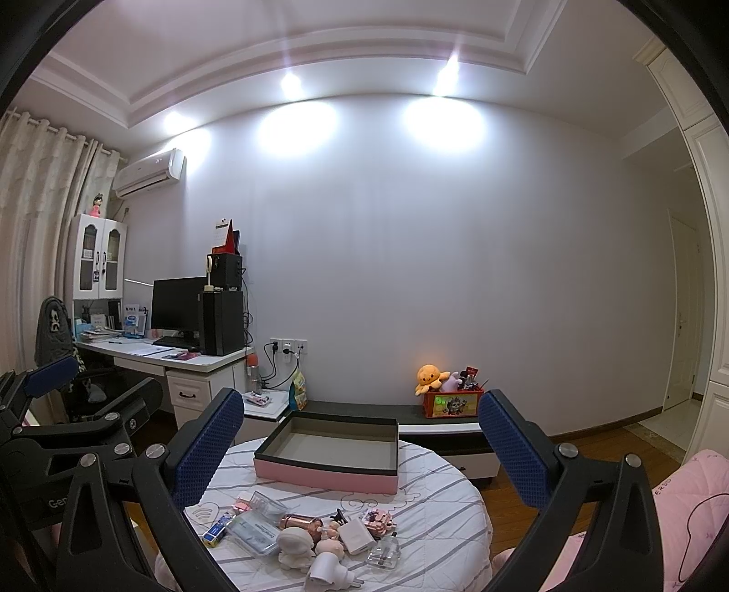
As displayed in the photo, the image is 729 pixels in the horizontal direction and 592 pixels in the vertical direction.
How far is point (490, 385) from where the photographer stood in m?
1.596

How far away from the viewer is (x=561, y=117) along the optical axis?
4.648ft

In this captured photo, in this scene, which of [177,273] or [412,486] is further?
[177,273]

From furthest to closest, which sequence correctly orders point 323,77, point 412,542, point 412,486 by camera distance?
point 323,77 > point 412,486 > point 412,542

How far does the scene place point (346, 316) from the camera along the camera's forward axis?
5.438ft

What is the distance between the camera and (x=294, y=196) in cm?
166.5

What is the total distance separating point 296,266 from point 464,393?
122.5 centimetres

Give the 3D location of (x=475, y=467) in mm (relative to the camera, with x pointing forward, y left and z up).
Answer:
(1234, -617, -824)

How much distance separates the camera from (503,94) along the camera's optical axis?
4.510ft

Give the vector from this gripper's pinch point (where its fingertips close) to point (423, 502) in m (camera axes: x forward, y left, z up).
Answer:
(0.271, -0.112, -0.294)

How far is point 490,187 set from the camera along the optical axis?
1.554 metres

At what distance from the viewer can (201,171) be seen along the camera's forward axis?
1.731m

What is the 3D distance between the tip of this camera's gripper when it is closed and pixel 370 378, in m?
1.575

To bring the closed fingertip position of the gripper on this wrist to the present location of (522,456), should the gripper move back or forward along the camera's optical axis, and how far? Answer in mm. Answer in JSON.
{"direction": "back", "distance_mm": 52}

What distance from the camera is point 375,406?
1.610m

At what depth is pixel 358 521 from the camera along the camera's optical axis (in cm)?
32.1

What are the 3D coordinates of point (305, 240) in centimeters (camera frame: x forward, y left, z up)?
(166.5, 32.8, 44.3)

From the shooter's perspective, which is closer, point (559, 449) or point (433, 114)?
point (559, 449)

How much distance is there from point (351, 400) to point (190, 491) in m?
1.679

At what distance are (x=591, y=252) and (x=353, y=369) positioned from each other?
6.225ft

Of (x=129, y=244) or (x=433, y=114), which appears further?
(x=129, y=244)

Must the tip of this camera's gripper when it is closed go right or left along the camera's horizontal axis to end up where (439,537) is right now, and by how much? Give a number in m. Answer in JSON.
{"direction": "right", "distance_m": 0.119}

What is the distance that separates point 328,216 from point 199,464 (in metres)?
1.704

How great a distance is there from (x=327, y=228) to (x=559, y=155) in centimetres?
186.3

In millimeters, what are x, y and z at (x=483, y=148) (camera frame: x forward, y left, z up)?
(1547, -848, 1124)

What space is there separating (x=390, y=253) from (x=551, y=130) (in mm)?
1750

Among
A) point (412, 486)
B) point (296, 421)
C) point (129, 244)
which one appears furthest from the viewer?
point (129, 244)
